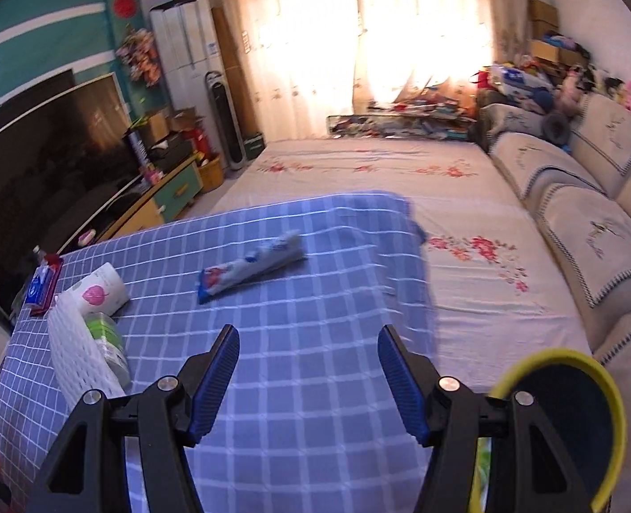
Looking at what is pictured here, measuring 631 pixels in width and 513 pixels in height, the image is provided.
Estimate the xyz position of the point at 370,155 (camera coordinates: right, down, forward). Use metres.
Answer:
(0.390, -0.718, 1.821)

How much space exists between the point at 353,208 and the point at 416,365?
253mm

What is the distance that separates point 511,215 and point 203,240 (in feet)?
4.648

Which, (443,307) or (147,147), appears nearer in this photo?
(443,307)

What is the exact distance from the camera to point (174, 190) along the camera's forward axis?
1.715 meters

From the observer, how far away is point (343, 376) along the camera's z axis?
19.3 cm

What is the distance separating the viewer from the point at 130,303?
0.275 m

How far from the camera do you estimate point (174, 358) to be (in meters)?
0.215

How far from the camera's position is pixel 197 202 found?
6.532 feet

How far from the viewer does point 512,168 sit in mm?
1228

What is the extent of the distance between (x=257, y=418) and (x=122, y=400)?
0.134 meters

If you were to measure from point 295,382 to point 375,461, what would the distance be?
8.5cm

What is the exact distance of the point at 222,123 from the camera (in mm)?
2034

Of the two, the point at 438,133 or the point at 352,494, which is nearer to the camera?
the point at 352,494

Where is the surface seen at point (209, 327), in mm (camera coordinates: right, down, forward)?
(-100, 67, 239)

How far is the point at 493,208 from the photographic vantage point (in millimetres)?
1193

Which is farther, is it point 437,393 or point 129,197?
point 129,197

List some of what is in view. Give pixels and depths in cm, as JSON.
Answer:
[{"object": "green-capped bottle", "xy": [108, 344], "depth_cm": 18.9}, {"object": "wrapper", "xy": [249, 272], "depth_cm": 26.9}]
